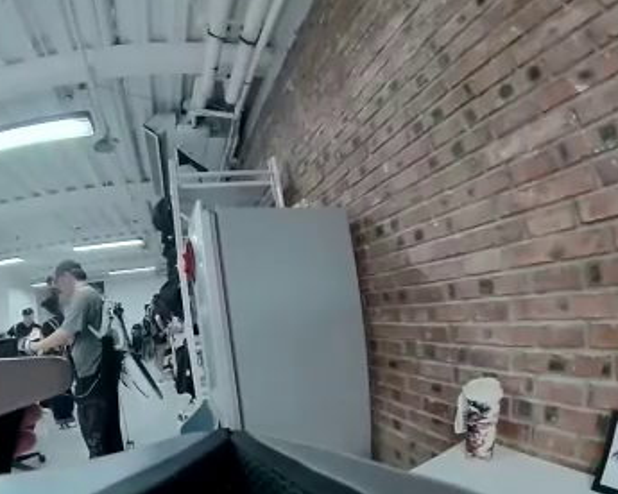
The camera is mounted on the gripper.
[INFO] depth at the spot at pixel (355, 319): 92.3 cm
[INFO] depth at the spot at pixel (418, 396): 78.9 cm
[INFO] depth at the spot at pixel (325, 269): 90.8 cm
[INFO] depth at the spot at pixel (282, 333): 78.3 cm
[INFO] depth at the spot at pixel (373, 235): 98.8 cm
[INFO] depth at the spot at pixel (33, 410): 9.0 cm
